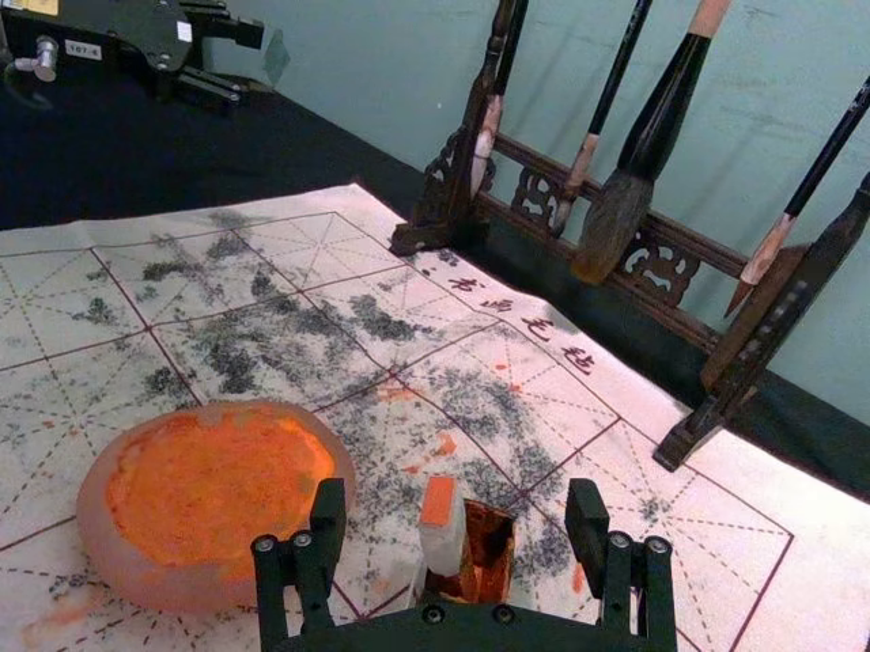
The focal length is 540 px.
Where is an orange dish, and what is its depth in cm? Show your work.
Position in the image: (180, 495)
Edge pixels: (119, 593), (288, 405)
Span in pixels = √((288 - 119)² + (593 - 405)²) = 253 px
Physical span ≈ 10.0 cm
Depth = focal length × physical span / span in pixels = 540 × 10.0 / 253 = 21.3 cm
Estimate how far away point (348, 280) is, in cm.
38.6
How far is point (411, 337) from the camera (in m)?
0.34
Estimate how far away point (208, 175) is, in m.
0.48
